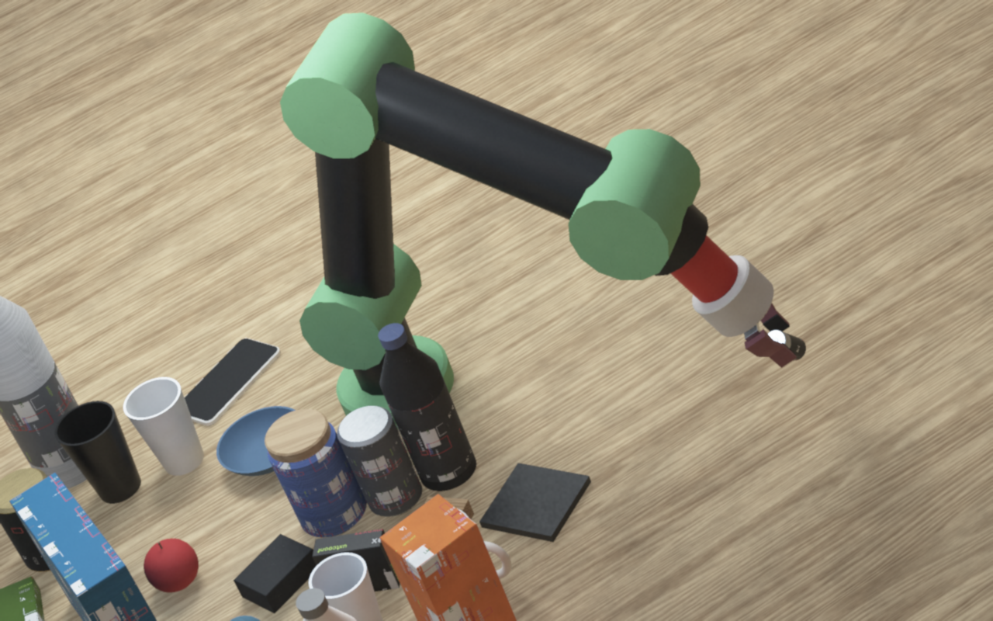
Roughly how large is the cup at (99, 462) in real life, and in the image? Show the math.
Actual size ≈ 12.7 cm
Opposite edges: (78, 406), (115, 503)
Size in pixels = √((115 - 78)² + (503 - 406)²) = 104 px
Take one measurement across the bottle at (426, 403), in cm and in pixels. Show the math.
Actual size ≈ 6.7 cm
Opposite edges: (394, 417), (449, 395)
Size in pixels = √((449 - 394)² + (417 - 395)²) = 59 px
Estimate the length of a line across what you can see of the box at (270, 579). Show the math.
Actual size ≈ 8.8 cm
Opposite edges: (250, 600), (305, 545)
Size in pixels = √((305 - 250)² + (600 - 545)²) = 78 px
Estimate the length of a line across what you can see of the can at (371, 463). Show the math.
Actual size ≈ 6.4 cm
Opposite edges: (353, 472), (405, 450)
Size in pixels = √((405 - 353)² + (472 - 450)²) = 56 px
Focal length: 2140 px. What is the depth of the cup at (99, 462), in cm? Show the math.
Distance from the camera = focal length · actual size / size in pixels = 2140 · 12.7 / 104 = 261.3 cm
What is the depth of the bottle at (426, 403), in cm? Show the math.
Distance from the camera = focal length · actual size / size in pixels = 2140 · 6.7 / 59 = 243.0 cm
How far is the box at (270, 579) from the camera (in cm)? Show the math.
Distance from the camera = focal length · actual size / size in pixels = 2140 · 8.8 / 78 = 241.4 cm
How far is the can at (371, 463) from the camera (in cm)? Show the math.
Distance from the camera = focal length · actual size / size in pixels = 2140 · 6.4 / 56 = 244.6 cm
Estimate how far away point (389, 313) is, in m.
2.509
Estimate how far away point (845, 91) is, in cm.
286.2
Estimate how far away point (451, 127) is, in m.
2.247
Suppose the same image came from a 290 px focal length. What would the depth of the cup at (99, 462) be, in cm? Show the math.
Distance from the camera = focal length · actual size / size in pixels = 290 · 12.7 / 104 = 35.4 cm
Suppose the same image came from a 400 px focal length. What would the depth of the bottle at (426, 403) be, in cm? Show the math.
Distance from the camera = focal length · actual size / size in pixels = 400 · 6.7 / 59 = 45.4 cm
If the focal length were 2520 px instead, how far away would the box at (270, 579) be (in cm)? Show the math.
Distance from the camera = focal length · actual size / size in pixels = 2520 · 8.8 / 78 = 284.3 cm
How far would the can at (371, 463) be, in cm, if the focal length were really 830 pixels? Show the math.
Distance from the camera = focal length · actual size / size in pixels = 830 · 6.4 / 56 = 94.9 cm
